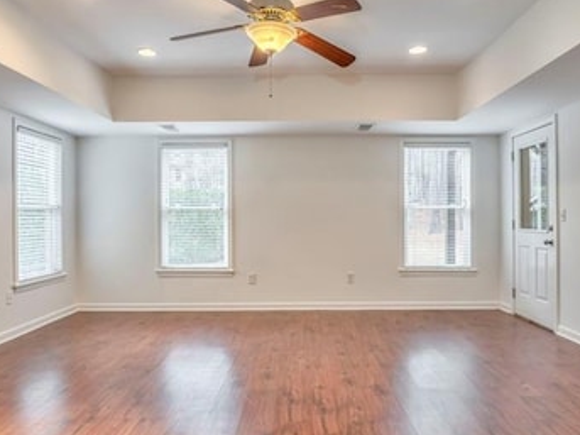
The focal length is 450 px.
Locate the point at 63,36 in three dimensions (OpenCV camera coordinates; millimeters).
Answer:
(-1964, -1578, 3944)

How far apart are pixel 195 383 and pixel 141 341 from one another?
1.43 meters

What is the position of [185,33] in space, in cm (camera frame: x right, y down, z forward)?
(-88, -157, 382)

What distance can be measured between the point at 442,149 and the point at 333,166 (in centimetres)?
149

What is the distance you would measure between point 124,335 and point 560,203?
4717 mm

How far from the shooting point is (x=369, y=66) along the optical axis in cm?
477

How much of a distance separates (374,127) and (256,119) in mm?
1437

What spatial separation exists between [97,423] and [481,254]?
4942mm

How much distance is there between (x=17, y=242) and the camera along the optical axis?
15.7ft

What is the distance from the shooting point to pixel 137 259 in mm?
5967

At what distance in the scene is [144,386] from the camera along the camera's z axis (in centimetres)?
326

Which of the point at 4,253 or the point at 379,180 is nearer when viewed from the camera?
the point at 4,253

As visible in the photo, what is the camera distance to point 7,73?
11.3 ft

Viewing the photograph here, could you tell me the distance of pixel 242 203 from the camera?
592 cm

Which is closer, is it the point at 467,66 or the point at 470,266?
the point at 467,66

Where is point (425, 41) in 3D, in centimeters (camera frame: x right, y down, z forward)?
(125, -162, 407)

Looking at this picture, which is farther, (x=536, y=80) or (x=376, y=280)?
(x=376, y=280)

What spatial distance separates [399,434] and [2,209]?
13.9ft

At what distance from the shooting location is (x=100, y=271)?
5.99 m

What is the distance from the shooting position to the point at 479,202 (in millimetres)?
5899

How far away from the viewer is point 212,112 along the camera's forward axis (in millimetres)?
5124

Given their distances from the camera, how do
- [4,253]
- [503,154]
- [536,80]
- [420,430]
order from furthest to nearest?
[503,154], [4,253], [536,80], [420,430]

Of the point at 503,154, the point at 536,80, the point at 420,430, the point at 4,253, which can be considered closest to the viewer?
the point at 420,430
